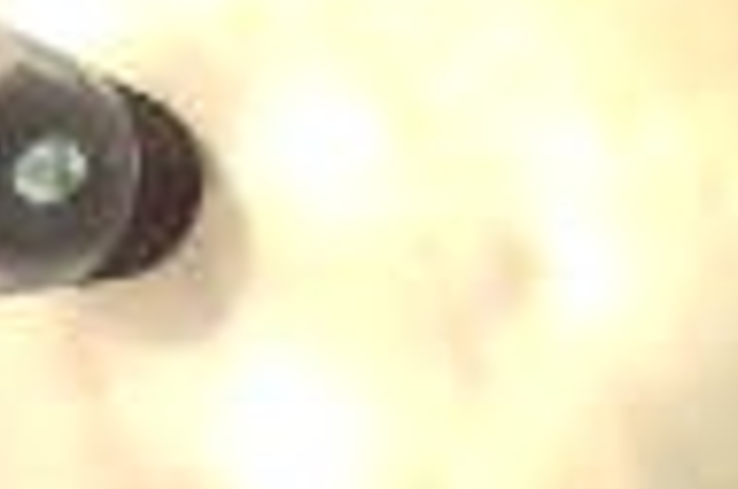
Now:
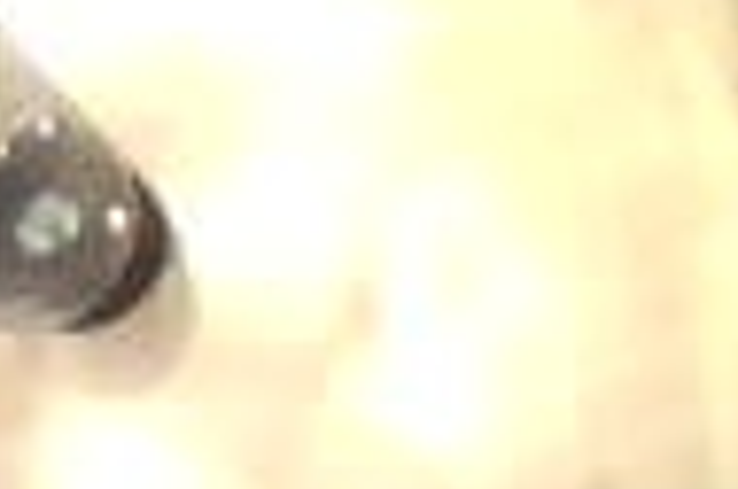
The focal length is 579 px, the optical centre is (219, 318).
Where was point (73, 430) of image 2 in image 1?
[153, 381]
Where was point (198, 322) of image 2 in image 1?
[255, 248]
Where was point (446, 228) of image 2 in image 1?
[517, 75]
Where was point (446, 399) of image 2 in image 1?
[557, 275]
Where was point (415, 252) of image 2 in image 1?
[486, 109]
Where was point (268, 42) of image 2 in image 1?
out of view
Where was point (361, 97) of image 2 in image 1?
out of view
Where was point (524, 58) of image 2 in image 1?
out of view
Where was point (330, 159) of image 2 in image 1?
[364, 26]
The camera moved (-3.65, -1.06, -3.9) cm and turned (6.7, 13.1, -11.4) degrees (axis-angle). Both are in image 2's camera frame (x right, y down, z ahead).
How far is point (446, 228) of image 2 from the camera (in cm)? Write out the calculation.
In image 1: (517, 75)
Lens distortion: too large to triangulate
Depth ≈ 36.6 cm
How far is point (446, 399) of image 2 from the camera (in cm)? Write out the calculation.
In image 1: (557, 275)
Lens distortion: too large to triangulate
Depth ≈ 36.4 cm
